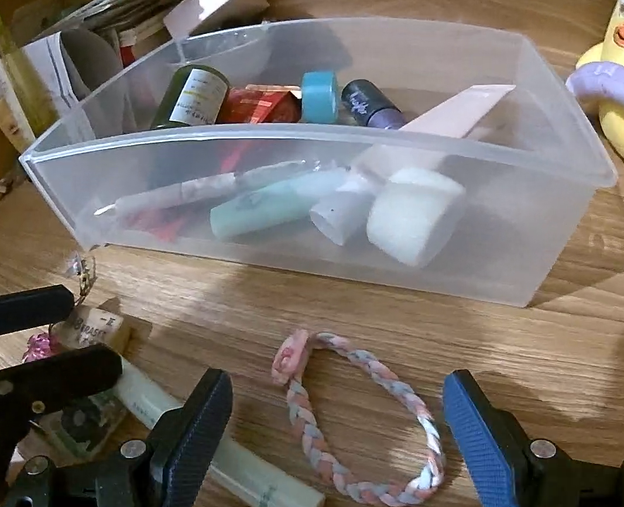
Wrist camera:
Input: How far into the scene is the spot at (47, 217), counting from the camera (mm)? A rough figure will do. Tell me briefly.
Output: It's about 248mm away.
Input: I'd like to know which is nearer the camera: the spot at (596, 239) or the spot at (120, 464). Tell me briefly.
Output: Pretty sure it's the spot at (120, 464).
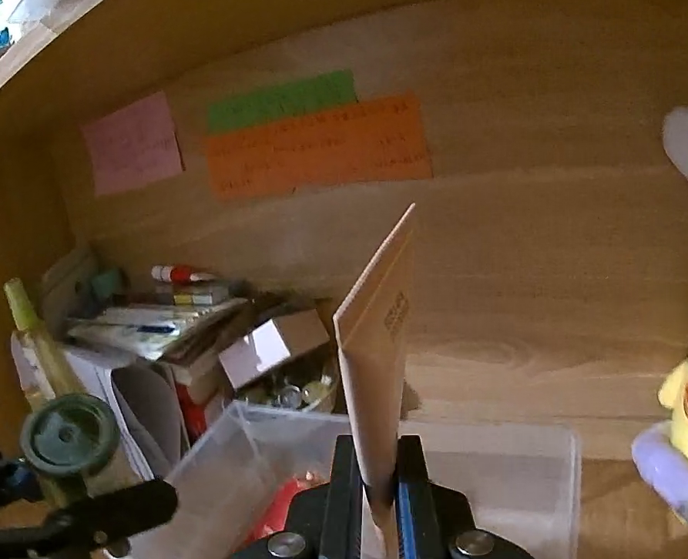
Input: How far into the scene is the spot at (81, 547), counting from the camera (mm)? A rough figure will do. Tell me briefly.
Output: It's about 122mm away.
Input: I'd like to know which is nearer the camera: the spot at (562, 167) or the spot at (251, 366). Tell me briefly.
Output: Pretty sure it's the spot at (562, 167).
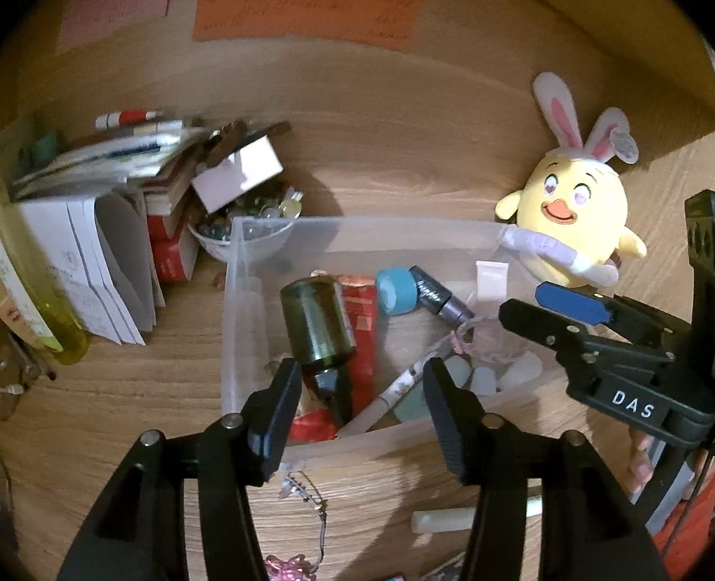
Input: How far into the scene is the spot at (332, 529), counting from the camera (mm)? A rough figure will do. Tell me briefly.
Output: It's about 130mm away.
Input: I'd like to know which is nearer the camera: the spot at (494, 67) or the spot at (468, 504). Tell me briefly.
Output: Pretty sure it's the spot at (468, 504).
